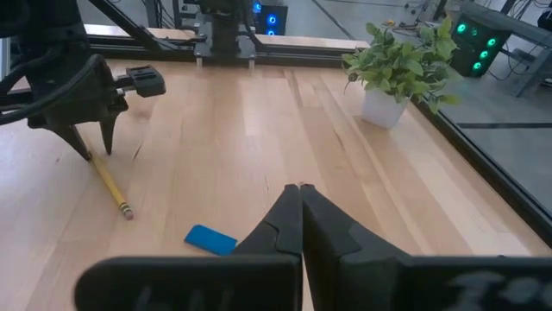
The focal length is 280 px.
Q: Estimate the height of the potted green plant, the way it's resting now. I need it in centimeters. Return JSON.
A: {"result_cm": 15.5}
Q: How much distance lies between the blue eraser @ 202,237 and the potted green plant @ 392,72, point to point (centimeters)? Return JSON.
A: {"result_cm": 32.5}
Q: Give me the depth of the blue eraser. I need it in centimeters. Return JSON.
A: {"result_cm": 27.8}
